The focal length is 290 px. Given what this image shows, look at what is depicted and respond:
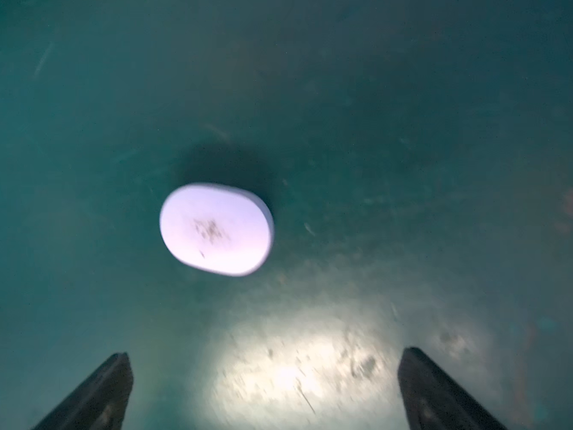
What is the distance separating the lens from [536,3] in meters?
0.139

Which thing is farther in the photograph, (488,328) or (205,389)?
(205,389)

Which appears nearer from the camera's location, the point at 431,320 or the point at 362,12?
the point at 362,12

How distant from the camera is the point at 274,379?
0.185m

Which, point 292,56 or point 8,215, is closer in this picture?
point 292,56

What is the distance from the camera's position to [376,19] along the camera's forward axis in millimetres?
144

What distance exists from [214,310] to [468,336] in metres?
0.143

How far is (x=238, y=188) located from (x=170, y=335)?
10.4 centimetres

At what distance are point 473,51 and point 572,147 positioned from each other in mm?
62

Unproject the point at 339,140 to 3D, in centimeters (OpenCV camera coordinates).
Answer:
(2.8, -3.8, 15.6)

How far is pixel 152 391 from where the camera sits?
0.196 m

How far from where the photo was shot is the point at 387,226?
16.3 centimetres

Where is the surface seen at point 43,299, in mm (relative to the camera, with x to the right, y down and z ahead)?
(-175, 57, 191)

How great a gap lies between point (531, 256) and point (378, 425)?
12.1 cm

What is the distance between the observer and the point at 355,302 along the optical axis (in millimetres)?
172

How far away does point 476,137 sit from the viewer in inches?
5.95

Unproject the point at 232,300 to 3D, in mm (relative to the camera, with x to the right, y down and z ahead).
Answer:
(-34, 49, 179)

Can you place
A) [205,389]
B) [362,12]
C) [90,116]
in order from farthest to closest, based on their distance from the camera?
[205,389] > [90,116] > [362,12]

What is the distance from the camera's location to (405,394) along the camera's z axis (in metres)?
0.101

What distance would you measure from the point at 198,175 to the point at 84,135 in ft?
0.261

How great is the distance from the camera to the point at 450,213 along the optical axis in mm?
159

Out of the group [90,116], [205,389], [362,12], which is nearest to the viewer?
[362,12]

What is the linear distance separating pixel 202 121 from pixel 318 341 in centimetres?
13.9
